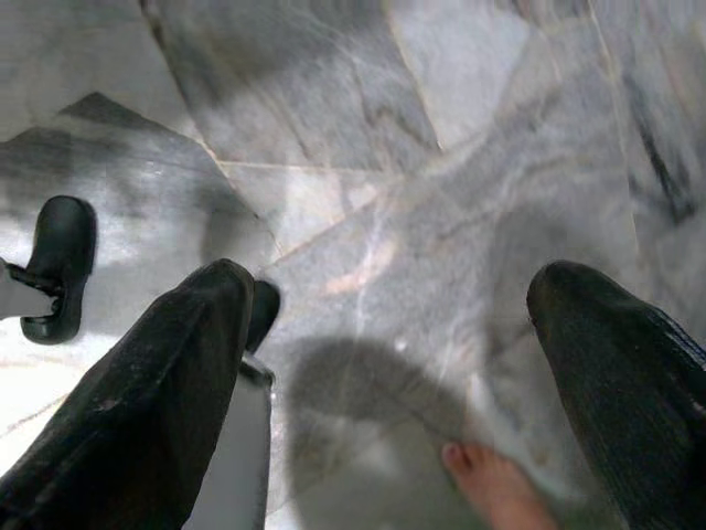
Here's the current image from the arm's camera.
Distance from camera to the spot at <402, 385> minus distance to the spot at <608, 409>: what is it? In cm, please. Format: JSON
Answer: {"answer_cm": 62.0}
Where along the depth axis is the spot at <184, 347>, counting from the camera? In cm, please. Format: JSON
Answer: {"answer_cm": 6.4}
Of the spot at <136, 255> and the spot at <516, 480>, which sits deeper in the scene? Format: JSON
Answer: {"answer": "spot at <516, 480>"}
